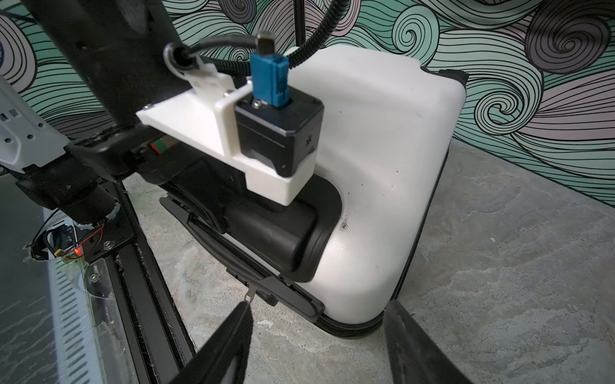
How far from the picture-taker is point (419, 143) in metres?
0.207

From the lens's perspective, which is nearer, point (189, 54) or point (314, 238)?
point (189, 54)

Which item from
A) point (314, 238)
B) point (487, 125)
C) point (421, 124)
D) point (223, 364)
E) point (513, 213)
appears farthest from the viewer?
point (487, 125)

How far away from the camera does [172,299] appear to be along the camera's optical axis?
32.8cm

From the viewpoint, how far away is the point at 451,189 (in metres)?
0.475

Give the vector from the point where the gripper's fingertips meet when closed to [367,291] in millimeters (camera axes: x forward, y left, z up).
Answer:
(72, -43, -22)

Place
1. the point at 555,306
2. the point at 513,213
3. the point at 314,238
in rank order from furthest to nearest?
the point at 513,213
the point at 555,306
the point at 314,238

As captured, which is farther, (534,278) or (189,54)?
(534,278)

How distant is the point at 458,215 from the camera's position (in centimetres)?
42.9

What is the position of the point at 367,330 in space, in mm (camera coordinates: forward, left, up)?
(198, -51, -120)

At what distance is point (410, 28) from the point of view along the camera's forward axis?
0.582m

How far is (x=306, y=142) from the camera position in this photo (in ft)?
0.355

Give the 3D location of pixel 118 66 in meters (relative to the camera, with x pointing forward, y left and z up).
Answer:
(0.116, 0.104, 0.063)

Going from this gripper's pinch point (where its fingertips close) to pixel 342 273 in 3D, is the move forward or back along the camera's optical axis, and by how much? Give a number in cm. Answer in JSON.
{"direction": "forward", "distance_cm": 7.1}

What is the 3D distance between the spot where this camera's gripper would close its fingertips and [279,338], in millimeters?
245

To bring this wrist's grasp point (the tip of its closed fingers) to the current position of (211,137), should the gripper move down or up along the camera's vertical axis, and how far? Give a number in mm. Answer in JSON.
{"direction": "up", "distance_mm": 77}

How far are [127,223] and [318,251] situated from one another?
0.412m

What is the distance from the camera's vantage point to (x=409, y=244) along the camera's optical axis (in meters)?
0.181

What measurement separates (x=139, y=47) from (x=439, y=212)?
0.485 metres

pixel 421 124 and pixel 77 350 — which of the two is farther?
pixel 77 350

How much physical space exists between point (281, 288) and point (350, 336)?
7.6 centimetres

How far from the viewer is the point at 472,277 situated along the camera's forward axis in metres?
0.351

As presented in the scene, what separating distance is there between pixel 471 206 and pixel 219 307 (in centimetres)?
50.0

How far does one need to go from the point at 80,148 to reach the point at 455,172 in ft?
2.007

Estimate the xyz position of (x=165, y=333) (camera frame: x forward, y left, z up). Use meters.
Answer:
(0.296, 0.201, -0.183)

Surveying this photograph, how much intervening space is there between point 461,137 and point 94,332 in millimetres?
844

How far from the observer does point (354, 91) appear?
26.2 centimetres
